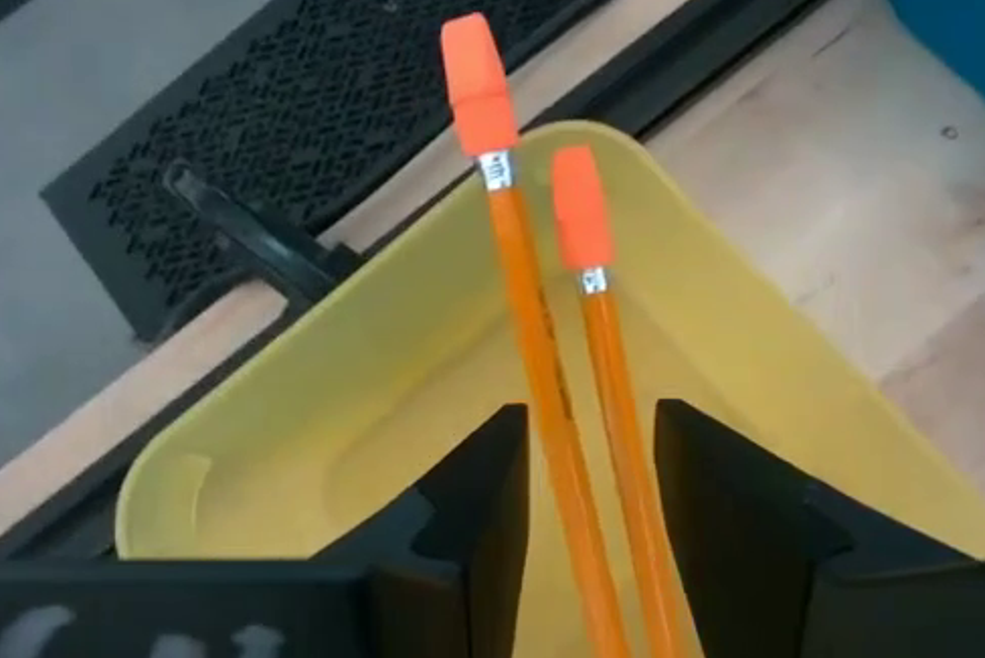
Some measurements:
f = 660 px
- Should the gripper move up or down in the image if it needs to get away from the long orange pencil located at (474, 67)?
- down
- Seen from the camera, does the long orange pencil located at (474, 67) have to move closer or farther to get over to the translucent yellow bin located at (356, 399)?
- farther
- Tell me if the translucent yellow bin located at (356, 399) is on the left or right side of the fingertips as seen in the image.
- left
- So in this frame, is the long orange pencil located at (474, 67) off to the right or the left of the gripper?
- left
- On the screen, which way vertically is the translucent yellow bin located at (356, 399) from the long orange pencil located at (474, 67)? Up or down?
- down
